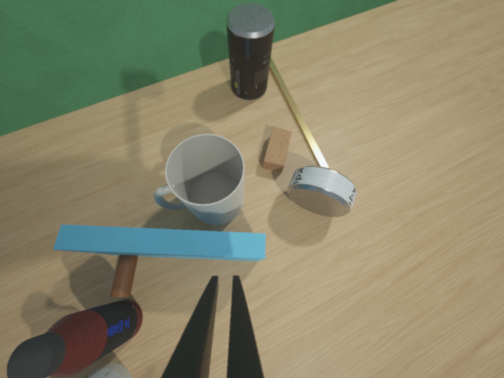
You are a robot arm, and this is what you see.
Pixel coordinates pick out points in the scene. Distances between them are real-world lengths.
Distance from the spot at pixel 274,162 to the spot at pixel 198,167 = 11.0 cm
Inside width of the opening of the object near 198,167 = 8.0 cm
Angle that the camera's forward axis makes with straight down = 20 degrees
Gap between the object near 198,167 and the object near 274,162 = 4.4 cm
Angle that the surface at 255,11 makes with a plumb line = 90 degrees
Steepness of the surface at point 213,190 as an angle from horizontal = 0 degrees
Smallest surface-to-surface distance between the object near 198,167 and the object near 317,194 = 5.8 cm
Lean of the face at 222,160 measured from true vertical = 0 degrees
